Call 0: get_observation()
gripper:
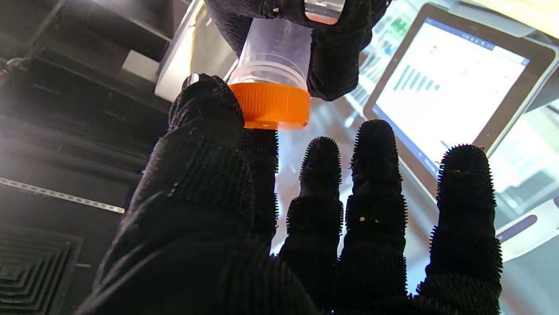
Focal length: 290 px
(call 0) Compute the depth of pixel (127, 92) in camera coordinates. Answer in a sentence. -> That's 3.71 metres.
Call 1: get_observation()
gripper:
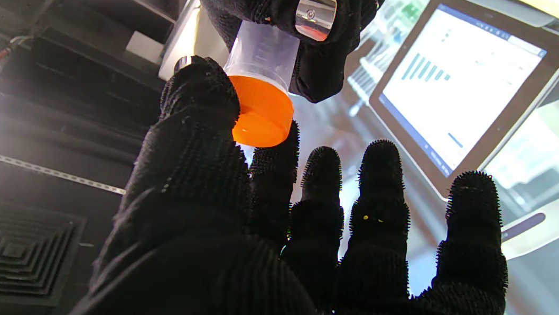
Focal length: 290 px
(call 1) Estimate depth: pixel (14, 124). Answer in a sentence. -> Its depth is about 2.64 metres.
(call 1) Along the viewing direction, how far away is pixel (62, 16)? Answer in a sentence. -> That's 3.71 metres.
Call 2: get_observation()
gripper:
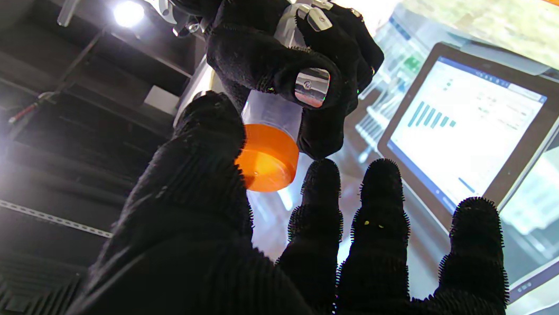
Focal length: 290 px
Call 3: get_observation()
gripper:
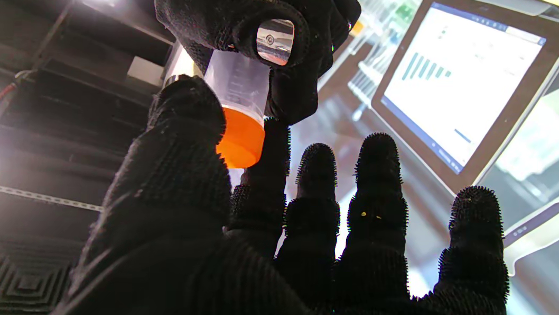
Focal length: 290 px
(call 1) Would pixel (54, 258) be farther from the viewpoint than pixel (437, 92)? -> yes
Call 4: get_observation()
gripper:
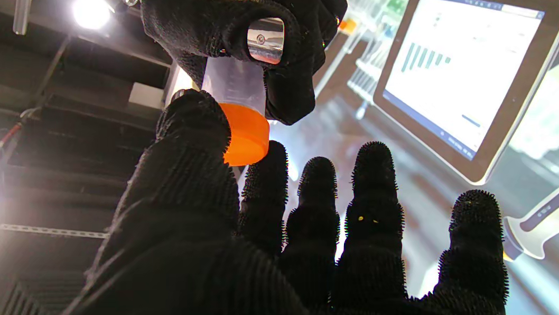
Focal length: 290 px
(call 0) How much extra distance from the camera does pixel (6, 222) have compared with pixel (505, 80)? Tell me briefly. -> Just about 1.41 metres.
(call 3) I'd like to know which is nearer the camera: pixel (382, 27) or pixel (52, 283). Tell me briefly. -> pixel (382, 27)
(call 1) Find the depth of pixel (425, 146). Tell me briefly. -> Approximately 0.67 metres.
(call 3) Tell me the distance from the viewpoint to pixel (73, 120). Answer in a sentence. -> The camera is 3.33 metres from pixel (73, 120).
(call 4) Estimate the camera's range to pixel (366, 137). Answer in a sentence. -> It's roughly 0.82 metres from the lens.
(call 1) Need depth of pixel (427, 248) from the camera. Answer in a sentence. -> I'd say 0.59 metres.
